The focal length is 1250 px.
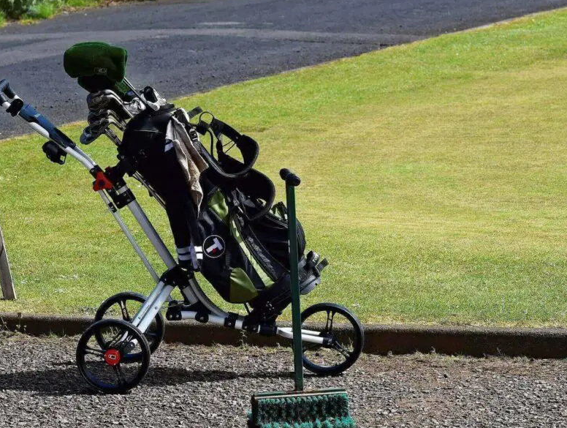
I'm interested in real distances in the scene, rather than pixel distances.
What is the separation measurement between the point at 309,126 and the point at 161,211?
12.3 feet

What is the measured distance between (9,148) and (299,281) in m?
7.35

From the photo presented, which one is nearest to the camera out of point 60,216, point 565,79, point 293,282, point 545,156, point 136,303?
point 293,282

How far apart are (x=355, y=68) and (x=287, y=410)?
11649 mm

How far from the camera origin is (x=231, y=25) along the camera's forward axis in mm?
20077

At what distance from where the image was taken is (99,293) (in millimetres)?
8307

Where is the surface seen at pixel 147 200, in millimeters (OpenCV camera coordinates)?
(-1258, -129, 11612)

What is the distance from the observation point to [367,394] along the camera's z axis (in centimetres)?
652

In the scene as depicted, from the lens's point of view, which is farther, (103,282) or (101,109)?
(103,282)

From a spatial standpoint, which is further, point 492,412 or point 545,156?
point 545,156

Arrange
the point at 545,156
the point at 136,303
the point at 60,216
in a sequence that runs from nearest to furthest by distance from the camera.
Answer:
the point at 136,303 < the point at 60,216 < the point at 545,156

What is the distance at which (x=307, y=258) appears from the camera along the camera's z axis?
699 centimetres

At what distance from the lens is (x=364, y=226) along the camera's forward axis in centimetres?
1044

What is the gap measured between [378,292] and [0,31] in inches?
534

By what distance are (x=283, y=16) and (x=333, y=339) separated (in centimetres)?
1450

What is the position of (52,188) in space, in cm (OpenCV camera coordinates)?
(-223, -25, 1204)

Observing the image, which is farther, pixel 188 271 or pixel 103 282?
pixel 103 282

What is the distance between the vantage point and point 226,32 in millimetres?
19451

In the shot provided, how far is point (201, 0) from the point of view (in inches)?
907

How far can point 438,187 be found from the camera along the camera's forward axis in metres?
11.9

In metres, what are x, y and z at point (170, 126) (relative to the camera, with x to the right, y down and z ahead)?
(-0.60, -0.46, 6.65)

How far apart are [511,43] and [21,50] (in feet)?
23.5

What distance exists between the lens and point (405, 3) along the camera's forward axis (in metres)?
22.1
